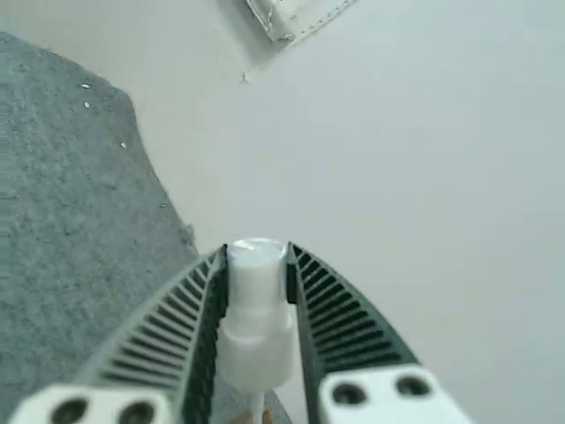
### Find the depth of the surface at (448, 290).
0.509 metres

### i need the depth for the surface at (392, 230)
0.526 metres

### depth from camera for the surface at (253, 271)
0.125 metres

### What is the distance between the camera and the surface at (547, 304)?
0.482 metres

